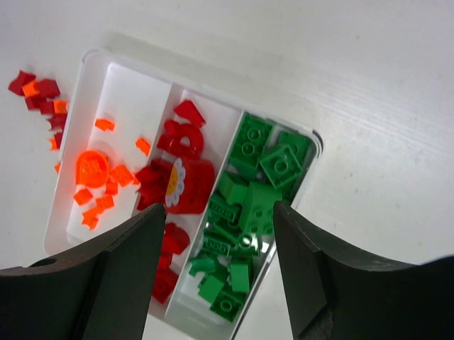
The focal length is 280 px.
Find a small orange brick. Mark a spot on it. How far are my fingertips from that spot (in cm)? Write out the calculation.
Where the fingertips would meet: at (218, 208), depth ≈ 14.9 cm
Small orange brick: at (120, 173), depth ≈ 33.5 cm
Forward = object depth - fingertip depth = 33.5 - 14.9 = 18.6 cm
Right of the fingertips ≈ -12.4 cm
Down from the fingertips ≈ -1.7 cm
Distance = sqrt(forward^2 + right^2 + down^2) = sqrt(18.6^2 + (-12.4)^2 + (-1.7)^2) = 22.4 cm
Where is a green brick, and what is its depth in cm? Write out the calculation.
Position in the image: (281, 166)
Edge pixels: (271, 149), (291, 183)
Size in the image = sqrt((291 - 271)^2 + (183 - 149)^2) = 39 px
True size ≈ 3.8 cm
Distance = focal length * true size / size in the image = 280 * 3.8 / 39 = 27.3 cm
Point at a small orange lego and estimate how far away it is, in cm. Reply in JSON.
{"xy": [142, 143], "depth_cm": 33.0}
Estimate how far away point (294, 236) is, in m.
0.10
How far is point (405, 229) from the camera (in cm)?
29.2
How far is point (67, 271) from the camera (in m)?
0.06
